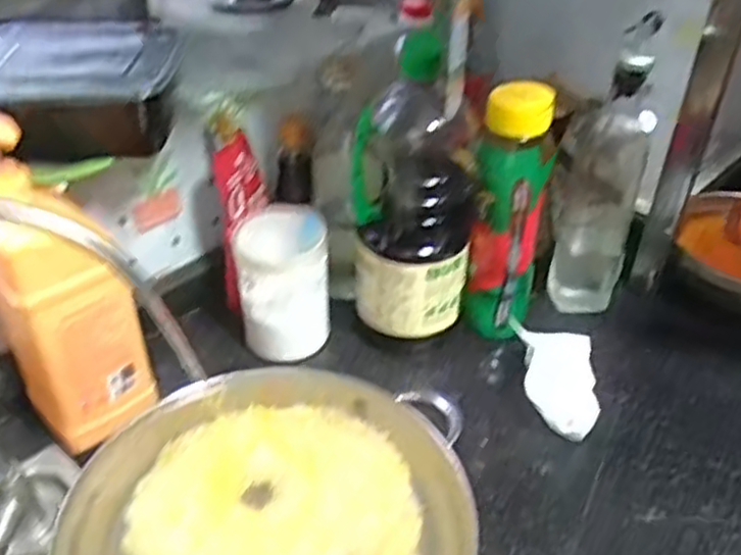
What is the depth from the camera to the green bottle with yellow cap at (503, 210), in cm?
67.9
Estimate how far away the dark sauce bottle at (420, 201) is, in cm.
66.0
